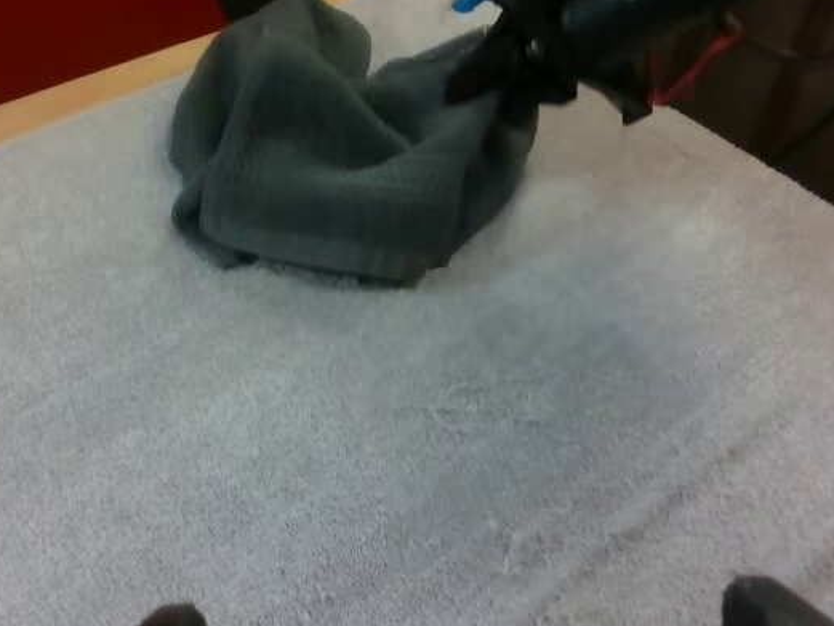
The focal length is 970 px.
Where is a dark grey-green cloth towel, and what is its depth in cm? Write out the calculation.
Position in the image: (320, 164)
Endpoints: (176, 105), (513, 190)
Span in the image = √((513 - 176)² + (190 - 105)²) = 348 px
Physical span ≈ 22.1 cm
Distance = focal length × physical span / span in the image = 970 × 22.1 / 348 = 61.6 cm
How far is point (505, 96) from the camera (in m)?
0.563
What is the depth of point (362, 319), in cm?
55.3
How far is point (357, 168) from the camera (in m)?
0.598
